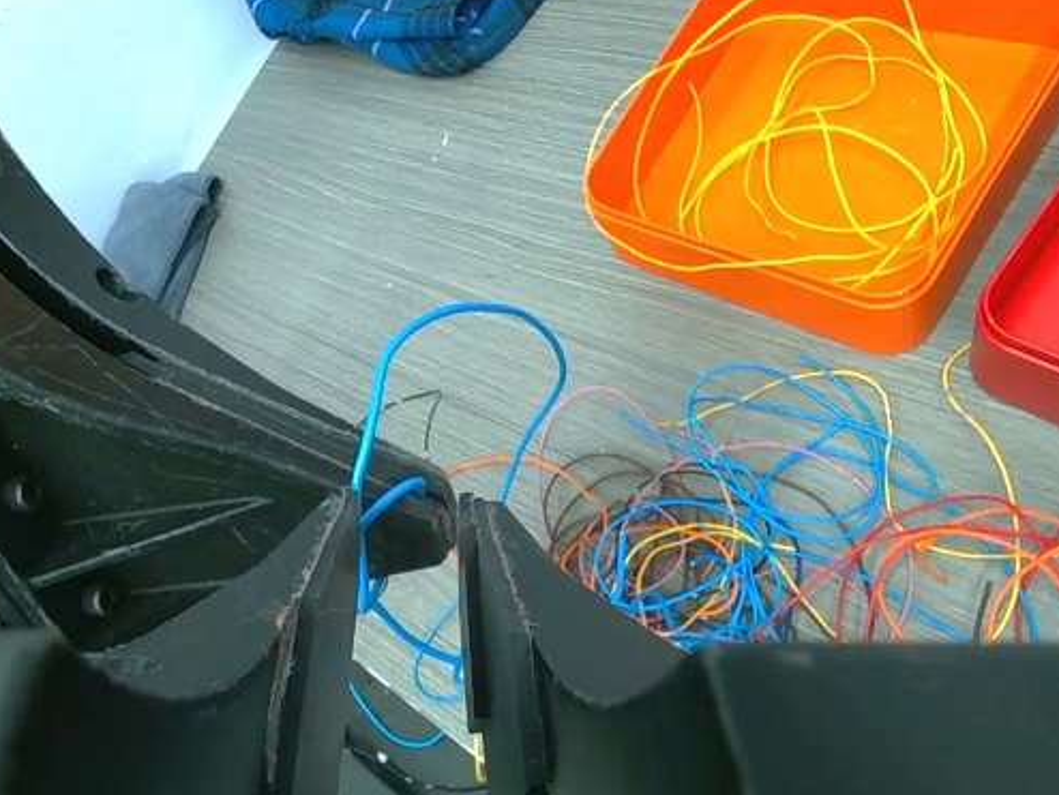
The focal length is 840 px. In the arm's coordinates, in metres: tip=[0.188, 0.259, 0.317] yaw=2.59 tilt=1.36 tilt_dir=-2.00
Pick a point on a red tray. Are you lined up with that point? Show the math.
Red tray: pixel (1038, 356)
Spot straight below the gripper: (456, 546)
Error right in the picture: about 0.141 m
Error up in the picture: about 0.118 m
Picture right, in the arm's axes = (cos(yaw), sin(yaw)) = (cos(2.59), sin(2.59)) = (-0.852, 0.524)
Picture up, in the arm's axes = (-sin(yaw), cos(yaw)) = (-0.524, -0.852)
Move = error right * picture right + error up * picture up = 0.141 * (-0.852, 0.524) + 0.118 * (-0.524, -0.852) = (-0.182, -0.027) m
Target = tip + move = (0.188, 0.259) + (-0.182, -0.027) = (0.006, 0.232) m
Length of the move = sqrt((-0.182)^2 + (-0.027)^2) = 0.184 m
Lined up (within 0.02 m)? 0.184 >= 0.02, so no
